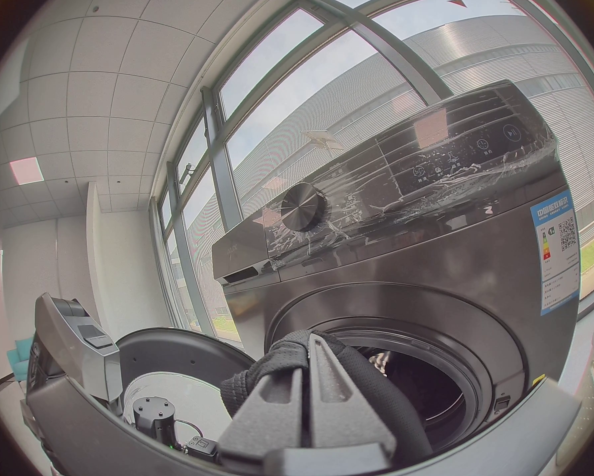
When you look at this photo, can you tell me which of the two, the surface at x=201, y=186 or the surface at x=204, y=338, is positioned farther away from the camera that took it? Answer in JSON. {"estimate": "surface at x=201, y=186"}
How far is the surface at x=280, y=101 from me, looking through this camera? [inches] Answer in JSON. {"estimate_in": 42.0}
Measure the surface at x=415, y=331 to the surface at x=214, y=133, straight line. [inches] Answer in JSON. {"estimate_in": 77.3}
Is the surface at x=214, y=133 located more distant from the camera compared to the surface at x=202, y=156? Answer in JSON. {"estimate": false}
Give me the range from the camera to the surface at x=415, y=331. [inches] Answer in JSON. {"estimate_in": 6.0}
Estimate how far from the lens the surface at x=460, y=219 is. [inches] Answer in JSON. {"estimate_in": 4.5}
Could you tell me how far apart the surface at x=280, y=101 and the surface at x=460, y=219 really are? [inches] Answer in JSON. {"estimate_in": 54.8}
